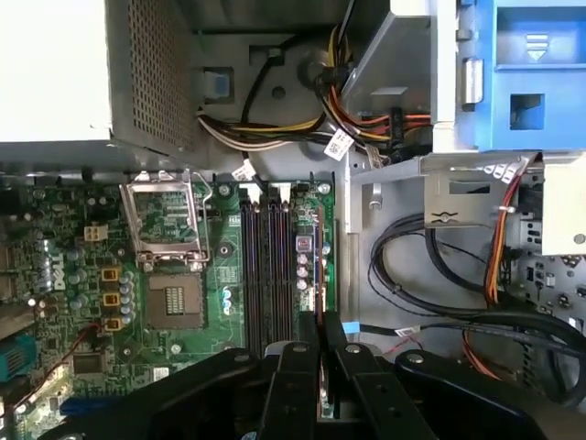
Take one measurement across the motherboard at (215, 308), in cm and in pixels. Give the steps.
Actual size ≈ 22.5 cm
Endpoints: (25, 310), (333, 307)
Apparent size = √((333 - 25)² + (310 - 307)²) = 308 px
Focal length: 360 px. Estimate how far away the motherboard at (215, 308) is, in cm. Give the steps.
Distance from the camera = focal length × actual size / apparent size = 360 × 22.5 / 308 = 26.3 cm
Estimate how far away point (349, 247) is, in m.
0.278
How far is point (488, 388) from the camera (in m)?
0.092
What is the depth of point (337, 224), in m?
0.273
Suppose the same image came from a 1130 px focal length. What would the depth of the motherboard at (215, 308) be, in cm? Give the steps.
Distance from the camera = focal length × actual size / apparent size = 1130 × 22.5 / 308 = 82.5 cm
